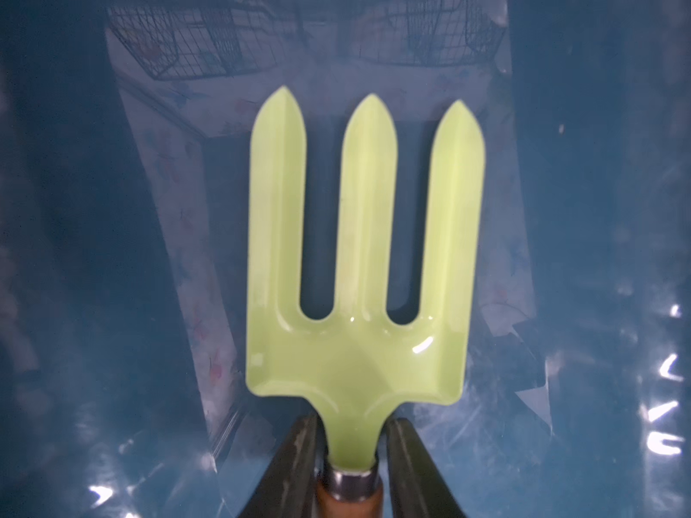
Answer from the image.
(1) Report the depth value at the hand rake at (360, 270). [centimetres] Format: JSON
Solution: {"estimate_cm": 8.7}
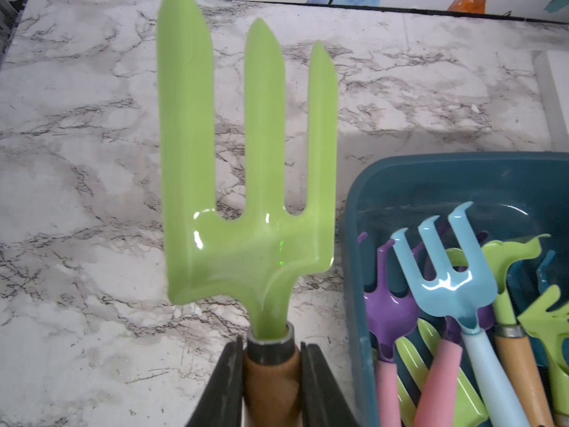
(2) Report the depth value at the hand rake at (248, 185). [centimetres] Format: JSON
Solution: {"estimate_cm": 8.4}
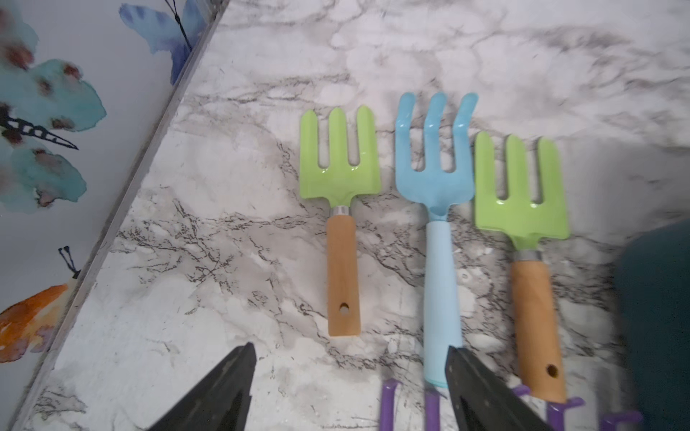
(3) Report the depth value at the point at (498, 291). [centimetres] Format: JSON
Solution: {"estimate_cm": 18.1}
